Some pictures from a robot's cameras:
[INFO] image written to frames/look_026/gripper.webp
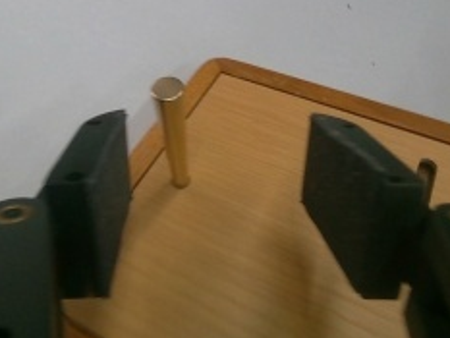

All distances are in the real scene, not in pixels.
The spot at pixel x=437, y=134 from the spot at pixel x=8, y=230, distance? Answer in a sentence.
As the crow flies, the spot at pixel x=437, y=134 to the spot at pixel x=8, y=230 is 6.8 inches.
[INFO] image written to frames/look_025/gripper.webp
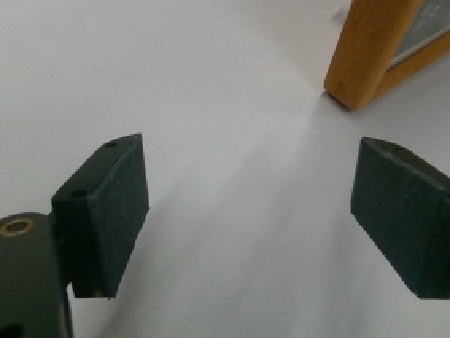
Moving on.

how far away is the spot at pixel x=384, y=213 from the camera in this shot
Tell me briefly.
The depth of the spot at pixel x=384, y=213 is 3.2 inches.
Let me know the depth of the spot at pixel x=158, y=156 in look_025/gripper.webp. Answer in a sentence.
Seen from the camera, the spot at pixel x=158, y=156 in look_025/gripper.webp lies at a depth of 5.4 inches.
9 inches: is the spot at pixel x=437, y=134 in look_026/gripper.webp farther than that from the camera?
no
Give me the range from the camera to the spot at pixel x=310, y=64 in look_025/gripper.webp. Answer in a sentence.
Measured from the camera, the spot at pixel x=310, y=64 in look_025/gripper.webp is 7.0 inches away.
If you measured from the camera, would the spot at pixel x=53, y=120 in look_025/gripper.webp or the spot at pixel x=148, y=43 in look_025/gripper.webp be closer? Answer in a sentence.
For the spot at pixel x=53, y=120 in look_025/gripper.webp versus the spot at pixel x=148, y=43 in look_025/gripper.webp, closer to the camera is the spot at pixel x=53, y=120 in look_025/gripper.webp.
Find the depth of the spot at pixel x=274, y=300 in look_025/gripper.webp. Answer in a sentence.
The spot at pixel x=274, y=300 in look_025/gripper.webp lies at roughly 4.6 inches from the camera.
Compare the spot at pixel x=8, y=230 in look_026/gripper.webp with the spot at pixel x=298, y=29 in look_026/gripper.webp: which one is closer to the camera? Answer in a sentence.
The nearer to the camera, of the spot at pixel x=8, y=230 in look_026/gripper.webp and the spot at pixel x=298, y=29 in look_026/gripper.webp, is the spot at pixel x=8, y=230 in look_026/gripper.webp.
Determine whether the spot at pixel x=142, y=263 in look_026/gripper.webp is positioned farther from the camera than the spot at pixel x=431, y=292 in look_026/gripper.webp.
yes
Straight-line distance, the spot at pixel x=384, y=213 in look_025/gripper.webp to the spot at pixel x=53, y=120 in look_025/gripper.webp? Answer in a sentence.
Between the spot at pixel x=384, y=213 in look_025/gripper.webp and the spot at pixel x=53, y=120 in look_025/gripper.webp, the distance is 4.9 inches.
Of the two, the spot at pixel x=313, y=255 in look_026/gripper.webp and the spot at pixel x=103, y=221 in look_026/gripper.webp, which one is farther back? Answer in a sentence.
Of the spot at pixel x=313, y=255 in look_026/gripper.webp and the spot at pixel x=103, y=221 in look_026/gripper.webp, the camera is farther from the spot at pixel x=313, y=255 in look_026/gripper.webp.
